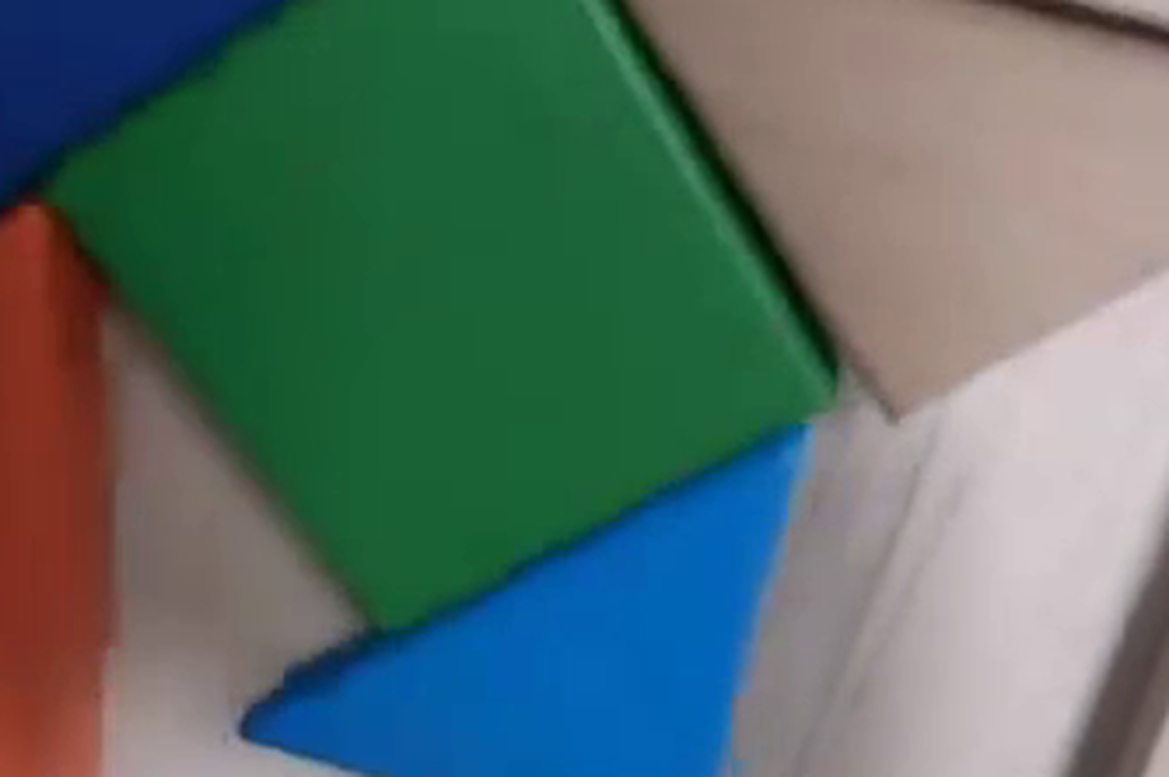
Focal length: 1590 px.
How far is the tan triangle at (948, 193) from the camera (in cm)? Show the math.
Actual size ≈ 2.4 cm
Edges: (889, 398), (1005, 2)
Apparent size = √((1005 − 889)² + (398 − 2)²) = 413 px
Depth = focal length × actual size / apparent size = 1590 × 2.4 / 413 = 9.2 cm
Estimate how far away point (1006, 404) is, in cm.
10.8
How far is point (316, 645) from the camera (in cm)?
12.1
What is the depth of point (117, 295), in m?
0.108
